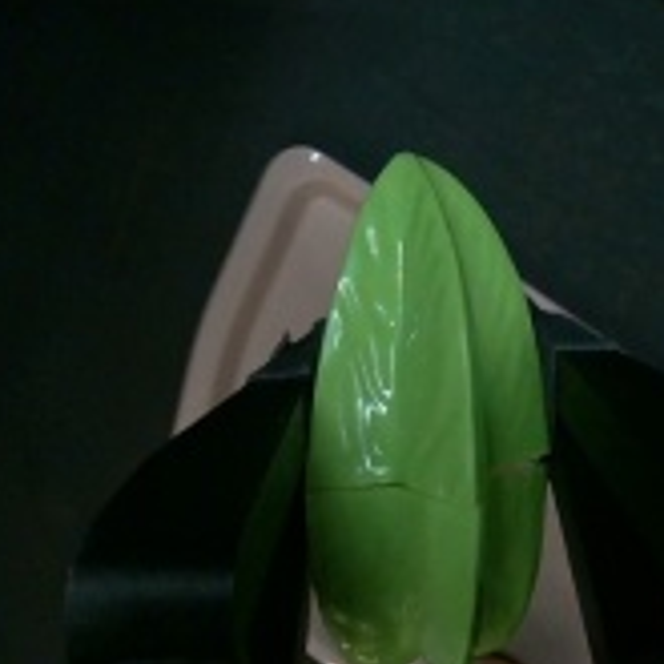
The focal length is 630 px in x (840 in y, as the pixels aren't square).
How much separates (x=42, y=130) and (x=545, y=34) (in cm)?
24.1

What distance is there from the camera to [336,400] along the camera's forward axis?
0.103m

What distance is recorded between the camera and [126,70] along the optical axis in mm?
303

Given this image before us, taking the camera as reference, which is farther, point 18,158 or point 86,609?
point 18,158

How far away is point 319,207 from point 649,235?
13.9 cm

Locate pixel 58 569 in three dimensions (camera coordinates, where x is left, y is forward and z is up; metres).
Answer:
(0.137, 0.339, -0.089)

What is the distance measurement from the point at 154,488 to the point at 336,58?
0.697 feet

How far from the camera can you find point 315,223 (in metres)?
0.274

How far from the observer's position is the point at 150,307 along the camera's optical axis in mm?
310

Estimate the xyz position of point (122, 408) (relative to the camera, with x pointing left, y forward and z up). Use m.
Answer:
(0.100, 0.317, -0.027)

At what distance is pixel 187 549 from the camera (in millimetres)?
76

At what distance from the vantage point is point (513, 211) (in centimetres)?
26.1

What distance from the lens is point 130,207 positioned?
0.309 m

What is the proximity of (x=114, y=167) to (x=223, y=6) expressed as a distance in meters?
0.079

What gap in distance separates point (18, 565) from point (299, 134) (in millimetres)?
224

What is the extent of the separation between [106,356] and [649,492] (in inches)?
11.04

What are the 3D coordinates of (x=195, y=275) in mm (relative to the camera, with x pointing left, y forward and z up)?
(63, 301, 20)

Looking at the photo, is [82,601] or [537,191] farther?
[537,191]

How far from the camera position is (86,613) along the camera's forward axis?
0.075 metres

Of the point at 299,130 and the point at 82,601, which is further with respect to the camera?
the point at 299,130

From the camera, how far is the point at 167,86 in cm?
29.7
